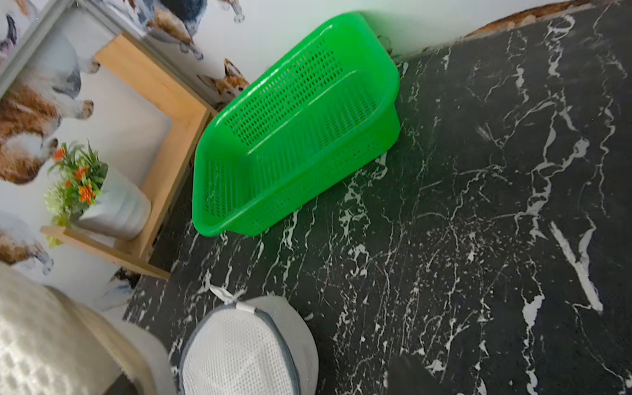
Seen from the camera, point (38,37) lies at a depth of 0.648 m.
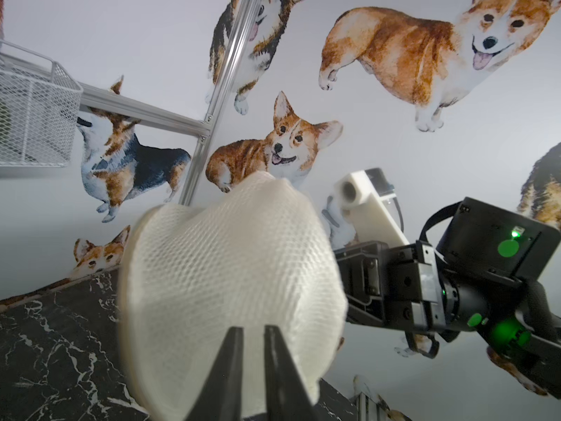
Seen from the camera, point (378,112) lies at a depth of 0.597 m.
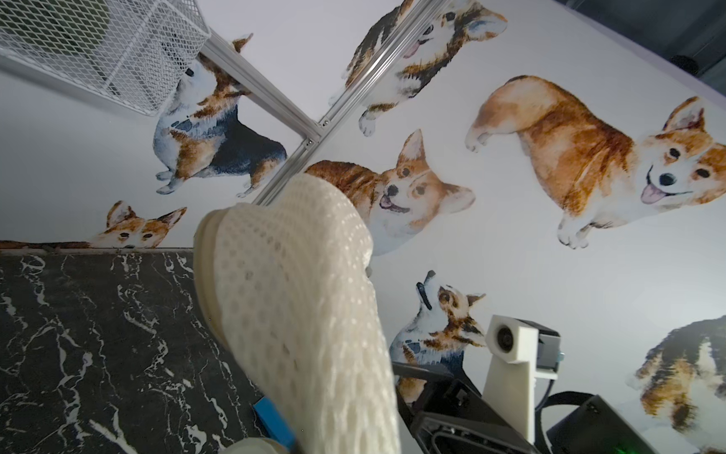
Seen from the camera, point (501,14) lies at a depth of 0.644 m.
